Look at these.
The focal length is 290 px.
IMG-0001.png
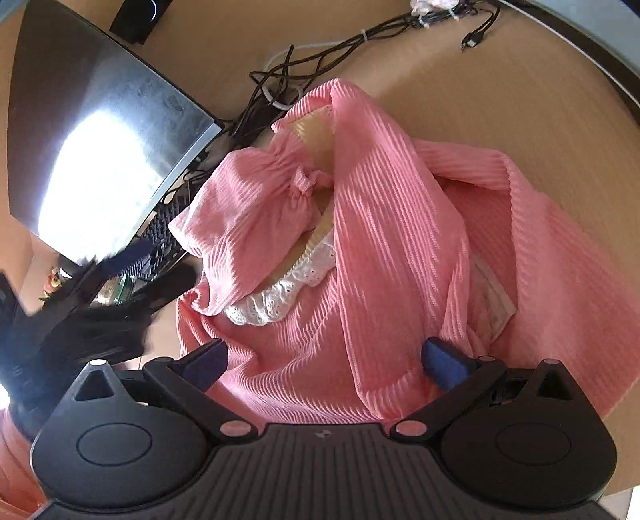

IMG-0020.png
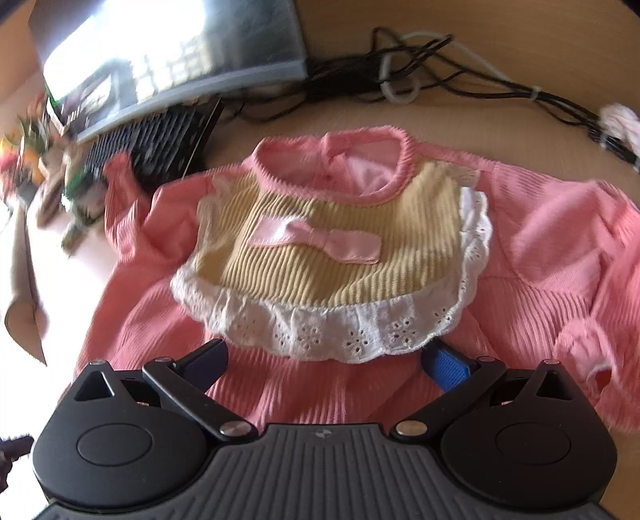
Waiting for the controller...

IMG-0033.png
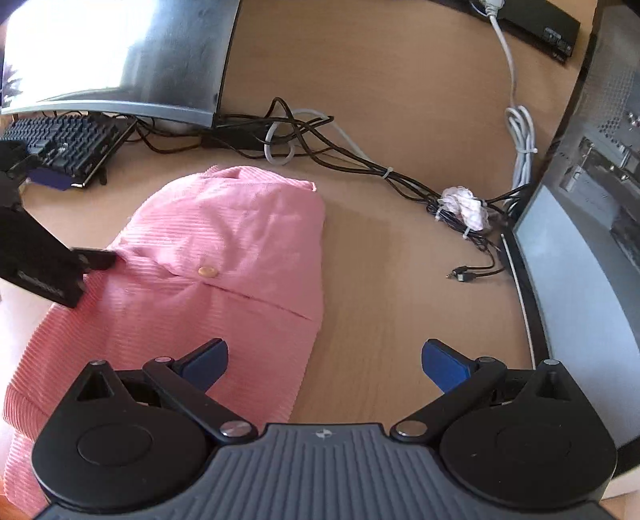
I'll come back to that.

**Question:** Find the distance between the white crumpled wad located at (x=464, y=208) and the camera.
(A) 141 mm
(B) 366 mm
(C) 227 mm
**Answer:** (B)

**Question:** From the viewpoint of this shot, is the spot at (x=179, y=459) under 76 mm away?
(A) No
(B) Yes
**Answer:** (B)

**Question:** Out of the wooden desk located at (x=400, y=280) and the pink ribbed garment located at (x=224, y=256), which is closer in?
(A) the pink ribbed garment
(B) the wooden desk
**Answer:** (A)

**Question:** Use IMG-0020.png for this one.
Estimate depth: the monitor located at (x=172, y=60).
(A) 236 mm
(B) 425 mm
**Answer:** (A)

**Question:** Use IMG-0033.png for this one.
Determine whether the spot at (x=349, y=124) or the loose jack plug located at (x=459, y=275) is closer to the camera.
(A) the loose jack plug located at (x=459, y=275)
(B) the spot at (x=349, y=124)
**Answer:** (A)

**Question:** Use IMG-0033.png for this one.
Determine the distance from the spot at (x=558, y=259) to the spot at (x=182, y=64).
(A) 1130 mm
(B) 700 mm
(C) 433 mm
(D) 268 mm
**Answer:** (C)

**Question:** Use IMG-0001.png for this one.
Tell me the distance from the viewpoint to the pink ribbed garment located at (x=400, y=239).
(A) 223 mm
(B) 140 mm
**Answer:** (B)

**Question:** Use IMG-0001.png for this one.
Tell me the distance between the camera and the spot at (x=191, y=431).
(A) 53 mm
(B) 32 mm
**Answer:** (A)

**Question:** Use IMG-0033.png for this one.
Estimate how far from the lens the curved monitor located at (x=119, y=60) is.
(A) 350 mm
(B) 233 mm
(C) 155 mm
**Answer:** (B)

